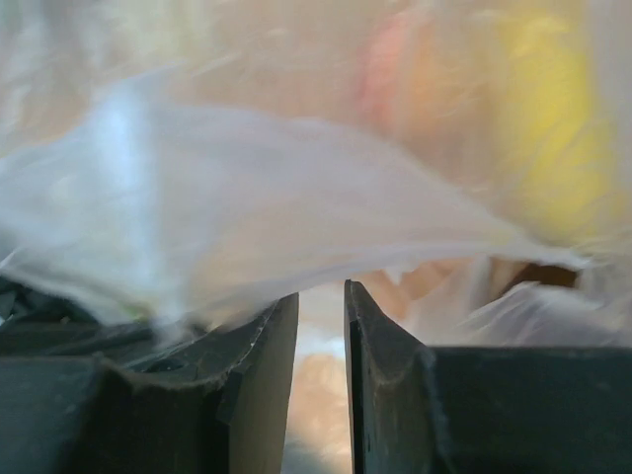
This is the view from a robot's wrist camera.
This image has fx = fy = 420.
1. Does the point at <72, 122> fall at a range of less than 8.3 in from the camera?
No.
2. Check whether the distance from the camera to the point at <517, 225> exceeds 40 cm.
No.
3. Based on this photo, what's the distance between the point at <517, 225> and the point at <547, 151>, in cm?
About 4.3 cm.
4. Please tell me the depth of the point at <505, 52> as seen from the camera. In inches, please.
About 8.6 in.
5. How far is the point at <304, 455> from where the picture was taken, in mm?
About 316 mm.
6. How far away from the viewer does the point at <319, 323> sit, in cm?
About 28.7 cm.
